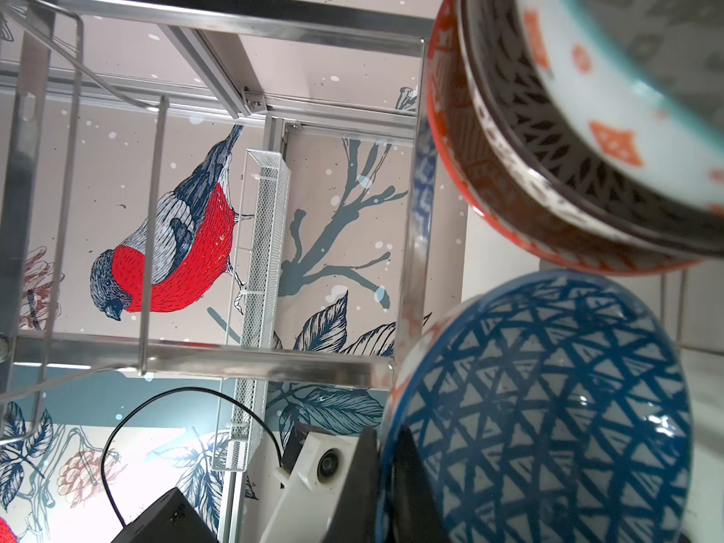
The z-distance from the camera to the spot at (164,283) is 58.6 centimetres.
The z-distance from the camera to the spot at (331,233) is 58.2 centimetres.
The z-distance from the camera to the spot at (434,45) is 9.5 centimetres.
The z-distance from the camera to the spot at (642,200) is 5.9 centimetres.
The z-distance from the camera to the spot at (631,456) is 11.3 centimetres.
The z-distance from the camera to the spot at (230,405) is 56.7 centimetres.
